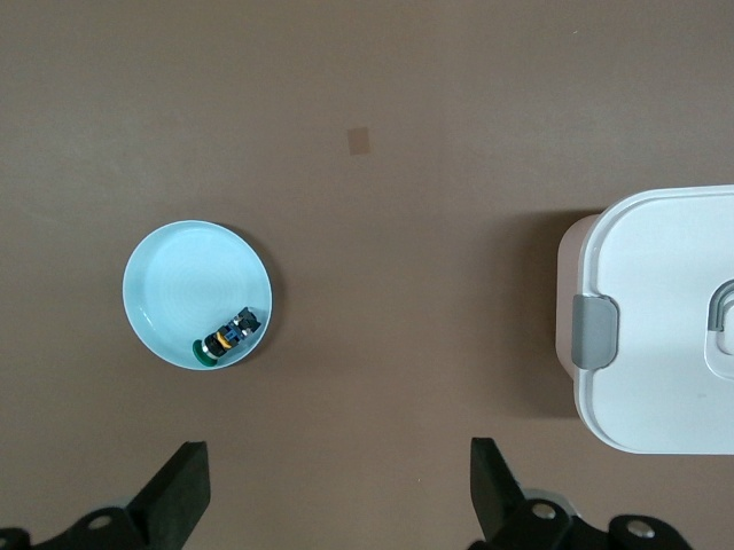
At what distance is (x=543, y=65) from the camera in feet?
1.613

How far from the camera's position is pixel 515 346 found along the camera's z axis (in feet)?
1.777

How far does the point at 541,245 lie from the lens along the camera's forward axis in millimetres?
521

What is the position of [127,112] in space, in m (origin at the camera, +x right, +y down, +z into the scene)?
(-0.289, -0.199, 0.524)

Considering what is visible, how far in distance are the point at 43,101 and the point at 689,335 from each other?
0.730m

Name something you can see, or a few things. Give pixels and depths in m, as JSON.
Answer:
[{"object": "light-blue plate", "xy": [184, 282], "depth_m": 0.547}, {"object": "white lidded box", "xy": [665, 345], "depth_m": 0.377}, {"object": "green cap", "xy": [227, 337], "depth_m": 0.519}]

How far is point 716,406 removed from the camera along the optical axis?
0.381m

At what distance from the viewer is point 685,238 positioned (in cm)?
36.2

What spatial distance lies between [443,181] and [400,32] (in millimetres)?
172

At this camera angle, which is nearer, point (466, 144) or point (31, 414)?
point (466, 144)

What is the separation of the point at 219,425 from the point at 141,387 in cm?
11.3

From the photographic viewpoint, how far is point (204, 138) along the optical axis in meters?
0.524

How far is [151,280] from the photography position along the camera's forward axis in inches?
21.57

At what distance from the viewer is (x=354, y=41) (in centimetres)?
49.9

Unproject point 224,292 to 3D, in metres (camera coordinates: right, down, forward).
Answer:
(-0.180, 0.016, 0.547)

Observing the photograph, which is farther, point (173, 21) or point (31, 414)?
point (31, 414)

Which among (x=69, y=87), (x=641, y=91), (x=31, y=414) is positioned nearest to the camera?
(x=641, y=91)

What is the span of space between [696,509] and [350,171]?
1.993 feet
